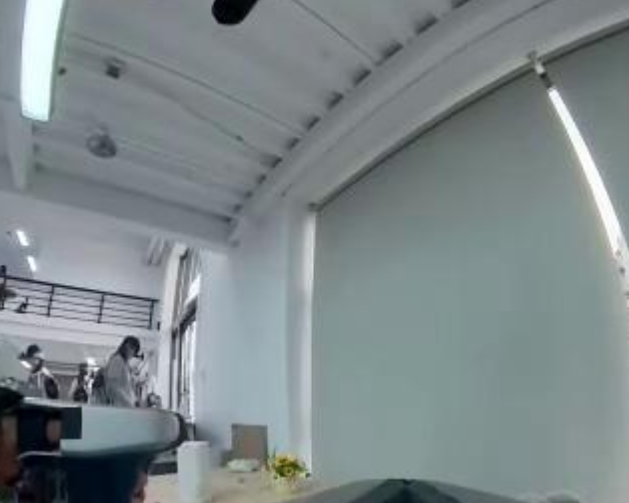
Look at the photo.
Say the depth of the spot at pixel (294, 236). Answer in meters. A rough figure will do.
Somewhere near 2.28 m.
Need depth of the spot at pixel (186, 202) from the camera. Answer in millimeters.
I'd say 3029 mm.
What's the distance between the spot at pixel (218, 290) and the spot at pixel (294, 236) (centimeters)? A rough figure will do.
I get 156 cm.
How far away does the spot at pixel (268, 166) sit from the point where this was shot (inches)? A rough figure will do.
Looks like 102 in.
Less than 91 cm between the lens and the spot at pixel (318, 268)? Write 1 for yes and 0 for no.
0
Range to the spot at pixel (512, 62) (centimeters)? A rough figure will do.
Its depth is about 124 cm.
